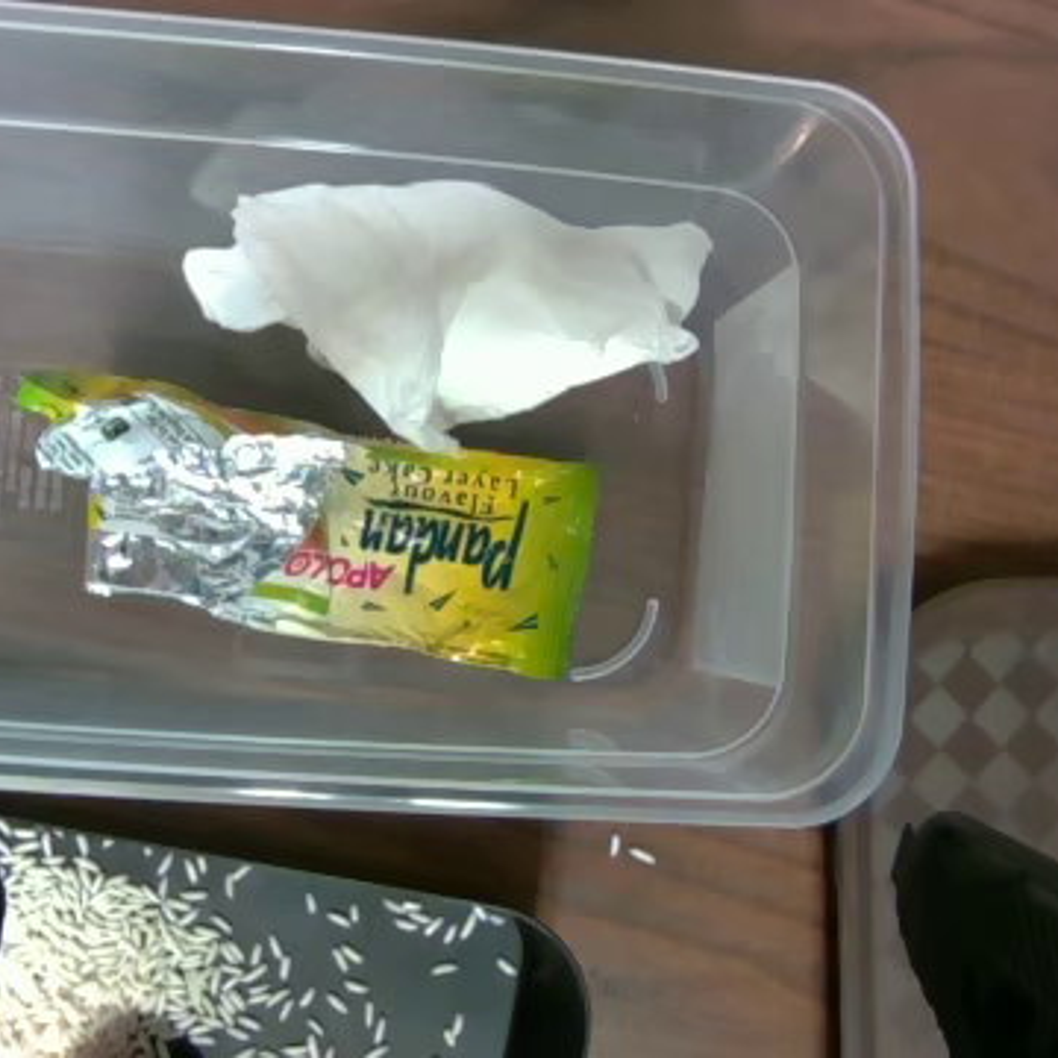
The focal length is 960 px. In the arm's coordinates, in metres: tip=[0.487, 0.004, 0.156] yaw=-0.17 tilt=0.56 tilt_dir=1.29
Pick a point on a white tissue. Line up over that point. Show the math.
White tissue: pixel (474, 307)
Where the gripper would land: (419, 772)
Error right in the image: about 0.012 m
Error up in the image: about 0.093 m
Image right, in the arm's axes = (cos(yaw), sin(yaw)) = (cos(-0.17), sin(-0.17)) = (0.986, -0.169)
Image up, in the arm's axes = (-sin(yaw), cos(yaw)) = (0.169, 0.986)
Move = error right * image right + error up * image up = 0.012 * (0.986, -0.169) + 0.093 * (0.169, 0.986) = (0.028, 0.090) m
Goal = tip + move = (0.487, 0.004) + (0.028, 0.090) = (0.515, 0.094) m
Distance to move = sqrt(0.028^2 + 0.090^2) = 0.094 m
Lined up to begin with (within 0.02 m)? 0.094 >= 0.02, so no
